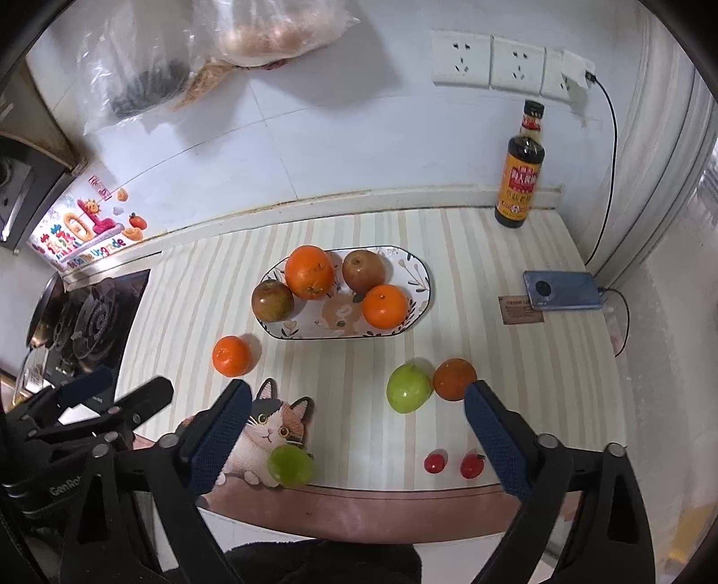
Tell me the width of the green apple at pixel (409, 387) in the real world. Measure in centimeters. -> Close to 5.9 centimeters.
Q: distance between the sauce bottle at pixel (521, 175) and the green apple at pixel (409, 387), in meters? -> Straight line: 0.365 meters.
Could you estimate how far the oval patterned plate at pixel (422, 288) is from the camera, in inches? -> The oval patterned plate at pixel (422, 288) sits about 15.8 inches away.
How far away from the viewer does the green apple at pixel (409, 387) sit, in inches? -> About 12.2 inches.
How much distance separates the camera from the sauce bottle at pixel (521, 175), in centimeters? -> Looks like 35.0 centimeters.
